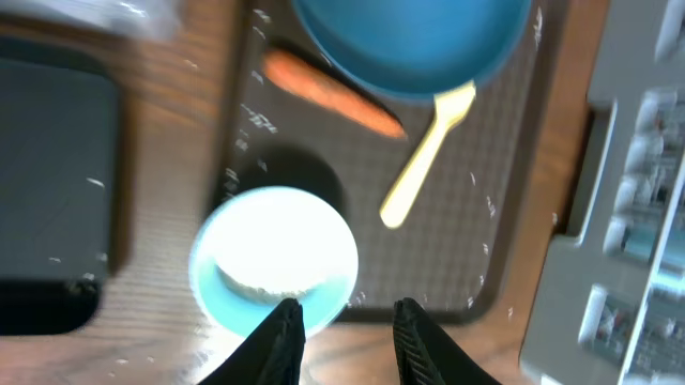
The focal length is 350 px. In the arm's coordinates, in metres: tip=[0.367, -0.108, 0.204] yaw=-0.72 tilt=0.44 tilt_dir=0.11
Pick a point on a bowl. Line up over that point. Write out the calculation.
Bowl: at (276, 220)
Spot straight below the gripper: (271, 206)
Gap right in the image ≈ 0.005 m
Gap up in the image ≈ -0.015 m
Image right, in the arm's axes = (cos(yaw), sin(yaw)) = (cos(-0.72), sin(-0.72)) = (0.752, -0.659)
Image up, in the arm's axes = (-sin(yaw), cos(yaw)) = (0.659, 0.752)
Move = gap right × image right + gap up × image up = 0.005 × (0.752, -0.659) + (-0.015) × (0.659, 0.752) = (-0.006, -0.015) m
Goal = tip + move = (0.367, -0.108) + (-0.006, -0.015) = (0.361, -0.123) m
Distance to move = √((-0.006)² + (-0.015)²) = 0.016 m
Lined up already (within 0.02 m)? 0.016 < 0.02, so yes
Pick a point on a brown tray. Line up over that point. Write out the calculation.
Brown tray: at (434, 261)
Spot straight below the gripper: (271, 206)
Gap right in the image ≈ 0.161 m
Gap up in the image ≈ -0.067 m
Image right, in the arm's axes = (cos(yaw), sin(yaw)) = (cos(-0.72), sin(-0.72)) = (0.752, -0.659)
Image up, in the arm's axes = (-sin(yaw), cos(yaw)) = (0.659, 0.752)
Move = gap right × image right + gap up × image up = 0.161 × (0.752, -0.659) + (-0.067) × (0.659, 0.752) = (0.077, -0.156) m
Goal = tip + move = (0.367, -0.108) + (0.077, -0.156) = (0.444, -0.264) m
Distance to move = √(0.077² + (-0.156)²) = 0.174 m
Lined up already (within 0.02 m)? 0.174 ≥ 0.02, so no
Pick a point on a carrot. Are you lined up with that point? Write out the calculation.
Carrot: at (291, 74)
Spot straight below the gripper: (271, 206)
Gap right in the image ≈ 0.016 m
Gap up in the image ≈ 0.100 m
Image right, in the arm's axes = (cos(yaw), sin(yaw)) = (cos(-0.72), sin(-0.72)) = (0.752, -0.659)
Image up, in the arm's axes = (-sin(yaw), cos(yaw)) = (0.659, 0.752)
Move = gap right × image right + gap up × image up = 0.016 × (0.752, -0.659) + 0.100 × (0.659, 0.752) = (0.078, 0.065) m
Goal = tip + move = (0.367, -0.108) + (0.078, 0.065) = (0.445, -0.043) m
Distance to move = √(0.078² + 0.065²) = 0.102 m
Lined up (within 0.02 m)? 0.102 ≥ 0.02, so no
